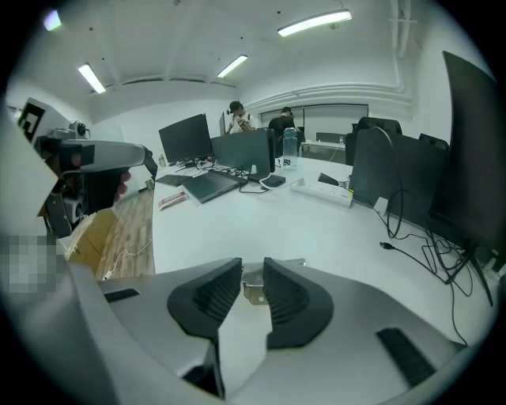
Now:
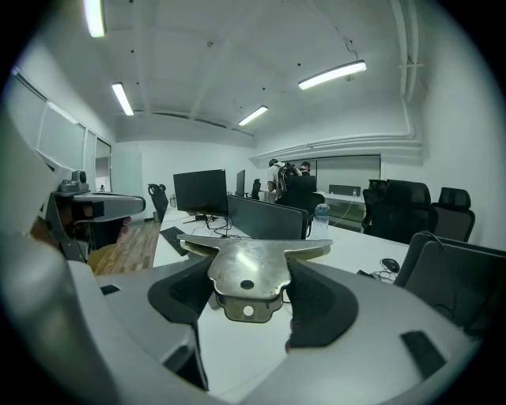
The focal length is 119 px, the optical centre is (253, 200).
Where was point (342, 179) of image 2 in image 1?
[329, 127]
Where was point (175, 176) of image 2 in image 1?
[160, 131]
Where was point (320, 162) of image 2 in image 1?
[307, 110]
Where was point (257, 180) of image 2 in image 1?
hidden
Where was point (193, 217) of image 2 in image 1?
[183, 166]
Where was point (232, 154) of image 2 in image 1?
[214, 109]
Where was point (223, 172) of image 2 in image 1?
[204, 116]
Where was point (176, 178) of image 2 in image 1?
[162, 133]
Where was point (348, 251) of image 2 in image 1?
[318, 170]
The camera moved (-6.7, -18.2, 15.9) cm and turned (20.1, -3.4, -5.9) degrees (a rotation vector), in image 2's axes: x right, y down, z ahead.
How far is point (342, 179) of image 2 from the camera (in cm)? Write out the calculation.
Same point in image 1: (329, 127)
Lens distortion: too large to triangulate
Estimated depth ≈ 280.7 cm
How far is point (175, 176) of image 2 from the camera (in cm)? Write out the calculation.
Same point in image 1: (160, 131)
Lens distortion: too large to triangulate
Estimated depth ≈ 102.0 cm
